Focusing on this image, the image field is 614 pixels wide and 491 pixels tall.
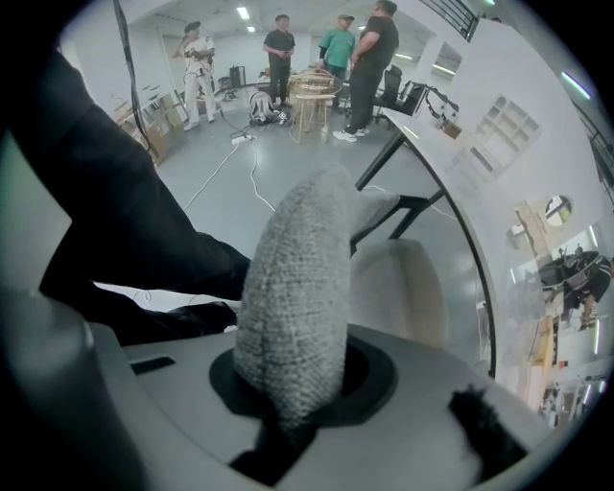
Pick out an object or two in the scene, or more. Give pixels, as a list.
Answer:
- chair (293, 279)

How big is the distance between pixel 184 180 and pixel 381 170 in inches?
81.71

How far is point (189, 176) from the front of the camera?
1.15 metres

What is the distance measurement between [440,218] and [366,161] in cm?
101.3

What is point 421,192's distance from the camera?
1.33m

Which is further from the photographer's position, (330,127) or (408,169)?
(330,127)

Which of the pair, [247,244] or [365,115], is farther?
[365,115]

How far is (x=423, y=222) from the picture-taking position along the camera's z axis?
3.704ft

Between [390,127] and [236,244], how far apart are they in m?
3.40

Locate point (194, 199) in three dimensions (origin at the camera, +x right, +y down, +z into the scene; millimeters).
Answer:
(-969, -387, 1027)

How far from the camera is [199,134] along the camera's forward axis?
61.11 inches

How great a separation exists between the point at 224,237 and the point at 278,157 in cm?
95.3

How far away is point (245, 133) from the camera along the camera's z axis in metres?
1.52

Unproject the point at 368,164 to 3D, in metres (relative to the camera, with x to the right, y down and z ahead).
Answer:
(0.676, -0.886, 1.400)

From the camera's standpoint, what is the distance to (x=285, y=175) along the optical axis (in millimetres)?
1199

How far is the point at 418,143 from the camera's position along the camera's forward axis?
0.25 meters

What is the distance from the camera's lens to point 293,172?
122.2 cm

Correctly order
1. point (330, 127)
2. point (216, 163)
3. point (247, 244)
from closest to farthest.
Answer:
point (247, 244) < point (216, 163) < point (330, 127)
